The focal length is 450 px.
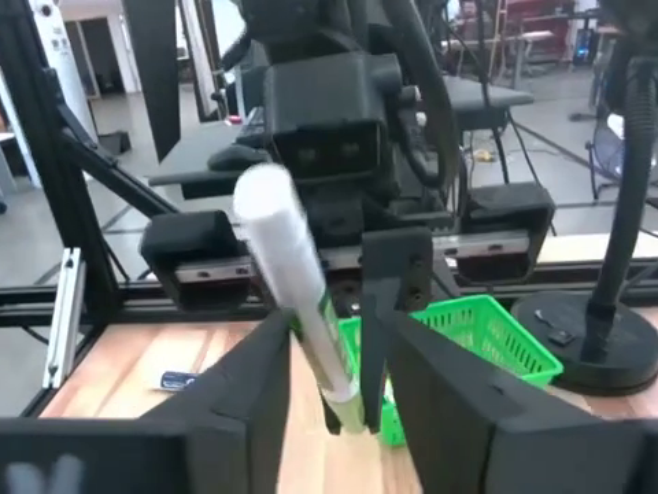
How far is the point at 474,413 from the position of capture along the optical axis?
2.53 inches

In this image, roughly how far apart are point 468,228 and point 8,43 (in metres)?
0.438

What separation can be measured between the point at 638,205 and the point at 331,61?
0.348 metres

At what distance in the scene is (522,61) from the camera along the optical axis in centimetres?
437.8

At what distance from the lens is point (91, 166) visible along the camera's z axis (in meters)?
0.437

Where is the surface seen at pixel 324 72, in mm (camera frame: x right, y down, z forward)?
(-2, -70, 178)

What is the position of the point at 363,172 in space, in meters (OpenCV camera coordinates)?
(0.015, -0.032, 0.193)

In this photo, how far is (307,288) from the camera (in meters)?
0.107

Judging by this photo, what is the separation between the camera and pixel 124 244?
268.7 centimetres

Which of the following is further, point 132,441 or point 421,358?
point 421,358

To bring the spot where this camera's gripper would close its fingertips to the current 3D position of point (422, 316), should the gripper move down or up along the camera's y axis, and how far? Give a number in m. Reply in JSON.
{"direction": "down", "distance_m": 0.046}

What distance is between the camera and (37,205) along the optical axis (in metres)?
3.487

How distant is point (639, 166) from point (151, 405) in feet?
1.578

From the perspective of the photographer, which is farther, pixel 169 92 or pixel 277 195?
pixel 169 92

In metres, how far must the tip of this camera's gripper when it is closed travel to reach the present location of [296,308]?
0.011

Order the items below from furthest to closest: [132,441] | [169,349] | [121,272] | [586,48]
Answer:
[586,48], [121,272], [169,349], [132,441]

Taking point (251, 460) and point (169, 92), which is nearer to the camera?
point (251, 460)

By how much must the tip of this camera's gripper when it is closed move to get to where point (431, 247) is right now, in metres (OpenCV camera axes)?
(0.040, -0.019, 0.081)

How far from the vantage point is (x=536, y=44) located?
14.132 ft

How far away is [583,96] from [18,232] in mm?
5019

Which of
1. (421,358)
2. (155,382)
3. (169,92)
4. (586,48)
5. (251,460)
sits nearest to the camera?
(251,460)

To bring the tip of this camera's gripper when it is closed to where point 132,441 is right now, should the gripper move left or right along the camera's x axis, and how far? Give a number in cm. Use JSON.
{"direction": "left", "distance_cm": 1.8}

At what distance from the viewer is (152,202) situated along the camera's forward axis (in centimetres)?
46.1

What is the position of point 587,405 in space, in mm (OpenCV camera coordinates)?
(213, 131, 381)

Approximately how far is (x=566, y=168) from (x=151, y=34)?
3.281 m

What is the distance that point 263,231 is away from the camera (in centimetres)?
9.5

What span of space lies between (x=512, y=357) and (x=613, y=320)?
0.121 metres
